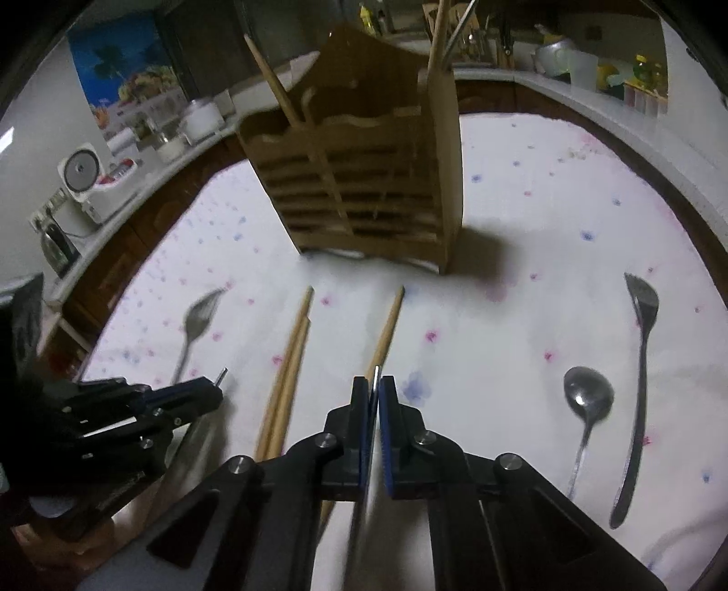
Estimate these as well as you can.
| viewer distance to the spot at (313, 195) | 19.0 centimeters |
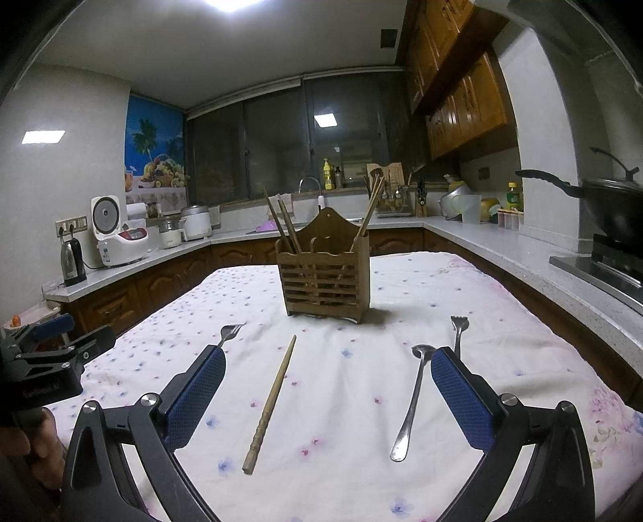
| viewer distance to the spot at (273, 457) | 16.3 centimeters |
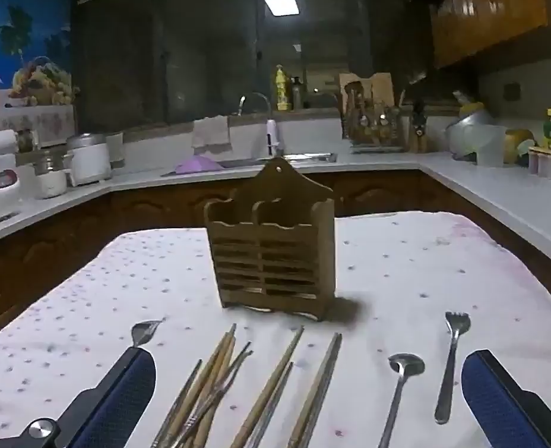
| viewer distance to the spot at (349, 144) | 191.8 centimeters |
